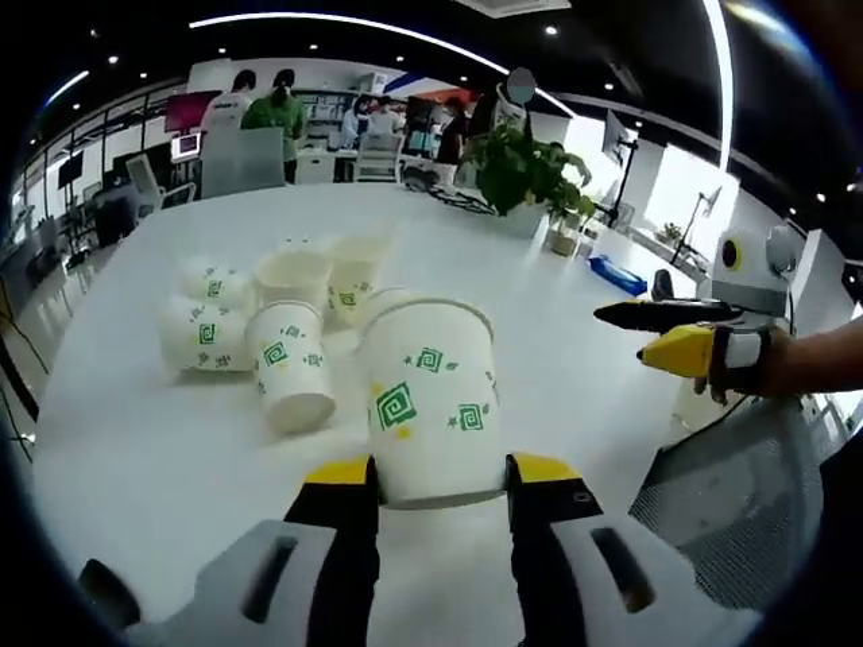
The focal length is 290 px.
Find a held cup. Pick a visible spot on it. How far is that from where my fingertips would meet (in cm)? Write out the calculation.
Where the fingertips would meet: pixel (432, 432), depth ≈ 12.4 cm
Held cup: pixel (429, 402), depth ≈ 9.6 cm
Forward = object depth − fingertip depth = 9.6 − 12.4 = -2.8 cm
Right of the fingertips ≈ -0.1 cm
Down from the fingertips ≈ -2.3 cm
Straight-line distance = √(forward² + right² + down²) = √((-2.8)² + (-0.1)² + (-2.3)²) = 3.6 cm
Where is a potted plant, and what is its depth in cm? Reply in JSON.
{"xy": [530, 173], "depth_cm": 60.5}
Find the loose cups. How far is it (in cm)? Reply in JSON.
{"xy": [263, 324], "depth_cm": 19.0}
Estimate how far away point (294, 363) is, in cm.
17.5
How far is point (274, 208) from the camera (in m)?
0.623
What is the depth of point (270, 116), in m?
1.389
